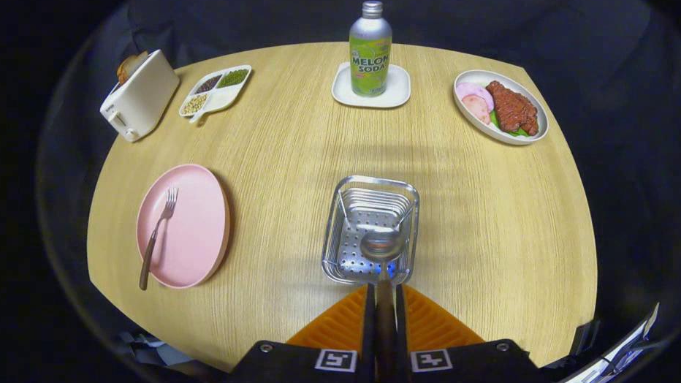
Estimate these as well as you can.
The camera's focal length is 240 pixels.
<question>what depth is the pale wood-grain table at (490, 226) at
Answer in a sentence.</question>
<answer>From the look of it, the pale wood-grain table at (490, 226) is 27.2 cm from the camera.</answer>
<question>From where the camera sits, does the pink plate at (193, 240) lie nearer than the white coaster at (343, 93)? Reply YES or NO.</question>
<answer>YES</answer>
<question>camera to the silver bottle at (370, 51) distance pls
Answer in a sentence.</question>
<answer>The range from the camera to the silver bottle at (370, 51) is 27.9 cm.</answer>
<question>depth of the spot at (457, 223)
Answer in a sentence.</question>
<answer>The picture puts the spot at (457, 223) at a depth of 28.1 cm.</answer>
